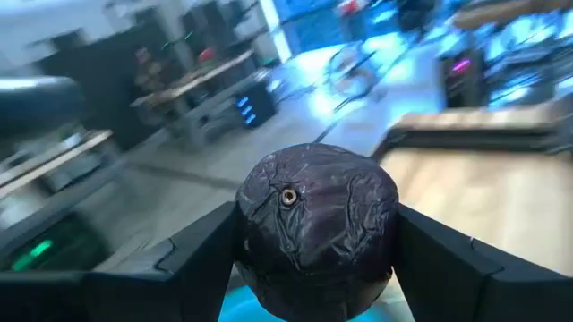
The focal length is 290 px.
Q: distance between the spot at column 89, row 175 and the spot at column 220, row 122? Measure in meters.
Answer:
About 2.40 metres
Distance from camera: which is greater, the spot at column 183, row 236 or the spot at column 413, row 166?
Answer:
The spot at column 413, row 166
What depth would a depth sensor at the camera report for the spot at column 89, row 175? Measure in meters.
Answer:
About 2.98 metres
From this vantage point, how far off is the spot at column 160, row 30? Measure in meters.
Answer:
About 4.26 metres
